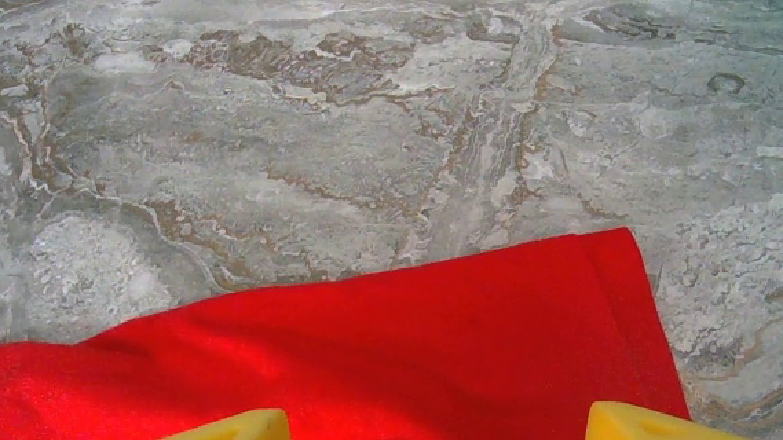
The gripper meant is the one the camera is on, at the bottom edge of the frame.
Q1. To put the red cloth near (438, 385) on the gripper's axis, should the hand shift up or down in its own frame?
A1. down

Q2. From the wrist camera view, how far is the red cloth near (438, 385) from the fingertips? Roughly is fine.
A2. approx. 3 in

